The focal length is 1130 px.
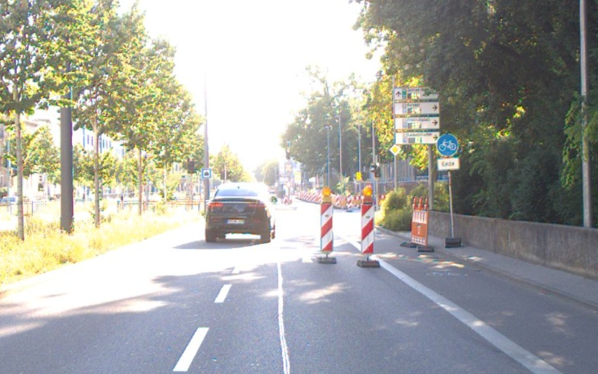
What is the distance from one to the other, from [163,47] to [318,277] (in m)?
23.5

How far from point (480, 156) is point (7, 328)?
26072 millimetres

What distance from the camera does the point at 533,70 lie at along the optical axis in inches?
1177

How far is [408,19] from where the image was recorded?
27.0m

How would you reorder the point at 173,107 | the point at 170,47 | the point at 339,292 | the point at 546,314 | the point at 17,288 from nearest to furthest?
the point at 546,314 < the point at 17,288 < the point at 339,292 < the point at 170,47 < the point at 173,107

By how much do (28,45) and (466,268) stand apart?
33.1ft

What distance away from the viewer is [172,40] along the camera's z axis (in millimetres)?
43685

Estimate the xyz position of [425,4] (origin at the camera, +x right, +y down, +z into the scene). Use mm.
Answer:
(2971, -4105, 26730)

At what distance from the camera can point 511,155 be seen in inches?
1286

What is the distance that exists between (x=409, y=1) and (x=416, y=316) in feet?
46.7

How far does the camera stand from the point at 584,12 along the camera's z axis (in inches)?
852

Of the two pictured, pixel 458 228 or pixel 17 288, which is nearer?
pixel 17 288

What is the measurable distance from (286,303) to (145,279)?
469 centimetres

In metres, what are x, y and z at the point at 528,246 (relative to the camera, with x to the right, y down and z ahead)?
(4.78, 1.18, 23.68)

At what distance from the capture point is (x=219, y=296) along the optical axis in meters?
16.7

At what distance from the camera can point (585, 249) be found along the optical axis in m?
19.2

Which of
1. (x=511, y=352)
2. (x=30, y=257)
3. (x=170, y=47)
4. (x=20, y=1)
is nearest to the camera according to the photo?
(x=511, y=352)

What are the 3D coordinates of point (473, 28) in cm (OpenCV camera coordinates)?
(468, -404, 3032)

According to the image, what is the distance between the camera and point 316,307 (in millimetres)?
15372

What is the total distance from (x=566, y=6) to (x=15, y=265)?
12.1m

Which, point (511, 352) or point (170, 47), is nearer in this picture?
point (511, 352)

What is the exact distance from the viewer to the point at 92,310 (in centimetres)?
1486

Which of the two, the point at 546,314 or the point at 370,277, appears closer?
the point at 546,314
